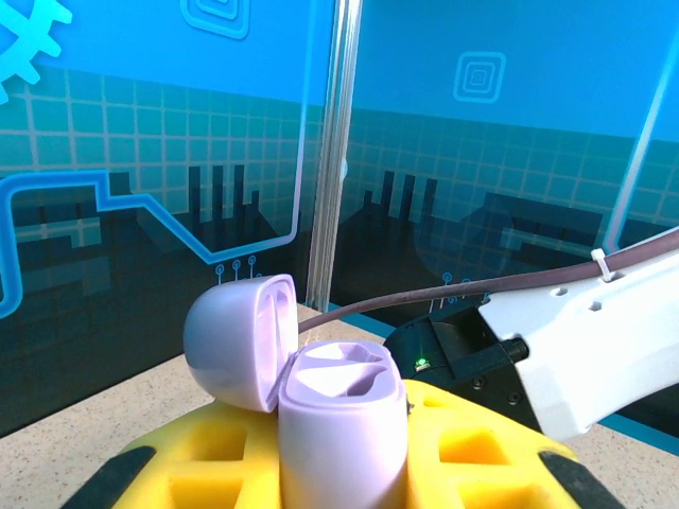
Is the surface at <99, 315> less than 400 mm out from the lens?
No.
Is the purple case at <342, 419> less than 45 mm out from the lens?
No.
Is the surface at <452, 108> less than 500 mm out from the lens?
No.
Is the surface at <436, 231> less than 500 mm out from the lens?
No.
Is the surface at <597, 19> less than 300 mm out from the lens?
No.
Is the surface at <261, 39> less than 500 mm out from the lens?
No.
